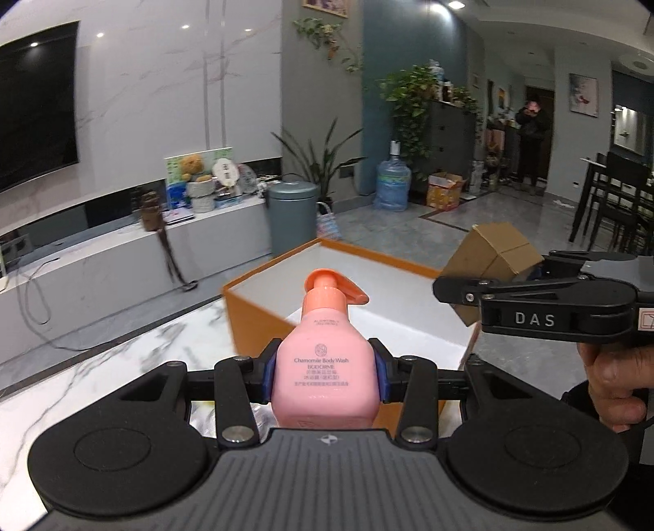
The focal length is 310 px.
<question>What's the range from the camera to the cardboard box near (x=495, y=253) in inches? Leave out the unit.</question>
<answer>6.2</answer>
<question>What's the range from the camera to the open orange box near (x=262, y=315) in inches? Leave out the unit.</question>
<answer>12.8</answer>
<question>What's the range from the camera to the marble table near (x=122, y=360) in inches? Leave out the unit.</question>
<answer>15.2</answer>
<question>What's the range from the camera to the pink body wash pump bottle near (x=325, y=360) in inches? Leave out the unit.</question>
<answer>4.4</answer>
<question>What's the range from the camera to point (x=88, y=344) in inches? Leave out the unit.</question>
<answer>37.9</answer>
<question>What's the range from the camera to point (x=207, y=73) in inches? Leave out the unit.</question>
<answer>49.8</answer>
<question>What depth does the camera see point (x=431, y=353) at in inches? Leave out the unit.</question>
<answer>16.4</answer>
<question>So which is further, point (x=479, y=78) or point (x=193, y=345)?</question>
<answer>point (x=479, y=78)</answer>
